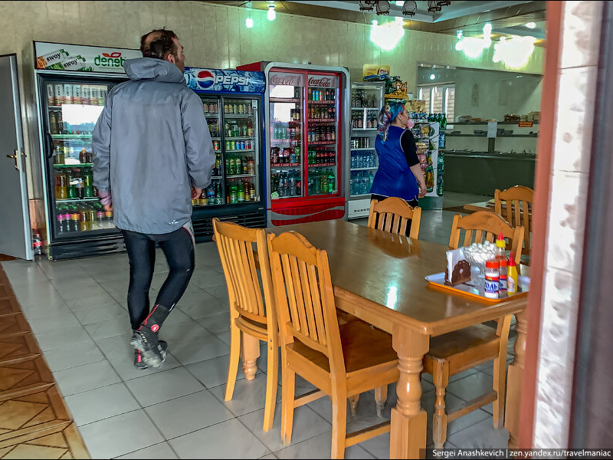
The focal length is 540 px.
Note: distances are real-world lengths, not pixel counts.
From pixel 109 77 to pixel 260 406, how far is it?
14.0ft

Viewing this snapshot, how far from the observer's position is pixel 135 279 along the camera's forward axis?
120 inches

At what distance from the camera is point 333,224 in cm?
353

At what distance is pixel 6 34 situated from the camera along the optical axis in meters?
5.79

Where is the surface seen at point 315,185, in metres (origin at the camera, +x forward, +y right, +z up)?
(7.69, 0.13, 0.63)

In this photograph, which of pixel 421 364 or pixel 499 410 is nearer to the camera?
pixel 421 364

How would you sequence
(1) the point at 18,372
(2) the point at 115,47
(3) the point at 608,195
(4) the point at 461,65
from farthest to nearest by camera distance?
(4) the point at 461,65 → (2) the point at 115,47 → (1) the point at 18,372 → (3) the point at 608,195

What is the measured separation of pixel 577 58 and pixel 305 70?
5914 mm

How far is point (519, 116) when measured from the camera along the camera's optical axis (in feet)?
33.7

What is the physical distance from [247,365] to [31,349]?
1.50 meters

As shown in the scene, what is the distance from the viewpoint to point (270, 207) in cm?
697

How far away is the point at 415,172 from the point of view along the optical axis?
13.9 feet

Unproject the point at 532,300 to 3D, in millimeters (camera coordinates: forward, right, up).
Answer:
(1529, 641, -199)

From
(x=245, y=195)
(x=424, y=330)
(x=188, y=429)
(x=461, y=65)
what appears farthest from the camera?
(x=461, y=65)

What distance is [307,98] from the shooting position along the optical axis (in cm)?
718

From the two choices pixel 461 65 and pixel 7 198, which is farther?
pixel 461 65

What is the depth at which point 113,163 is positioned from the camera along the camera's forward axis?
289 cm

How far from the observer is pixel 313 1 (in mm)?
7235

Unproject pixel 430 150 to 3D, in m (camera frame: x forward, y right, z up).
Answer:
(8.79, 2.02, 1.29)

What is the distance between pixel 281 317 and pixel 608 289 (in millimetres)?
1343

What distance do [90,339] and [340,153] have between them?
188 inches

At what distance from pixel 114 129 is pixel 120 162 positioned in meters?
0.18
